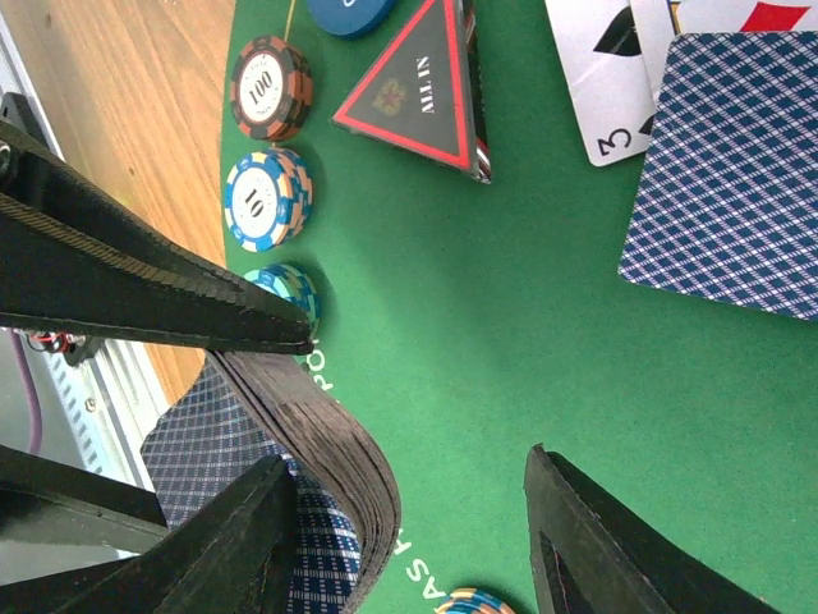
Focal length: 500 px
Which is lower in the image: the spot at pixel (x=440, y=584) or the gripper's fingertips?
In the image, the spot at pixel (x=440, y=584) appears lower than the gripper's fingertips.
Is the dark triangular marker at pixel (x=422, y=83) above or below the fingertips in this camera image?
In the camera image, the dark triangular marker at pixel (x=422, y=83) is above the fingertips.
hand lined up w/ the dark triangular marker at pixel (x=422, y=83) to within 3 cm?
no
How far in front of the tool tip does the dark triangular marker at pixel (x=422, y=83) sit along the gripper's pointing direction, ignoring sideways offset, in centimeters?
10.6 cm more.
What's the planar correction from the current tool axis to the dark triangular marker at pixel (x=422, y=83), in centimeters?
Move the gripper 0.3 cm right and 6.6 cm up.
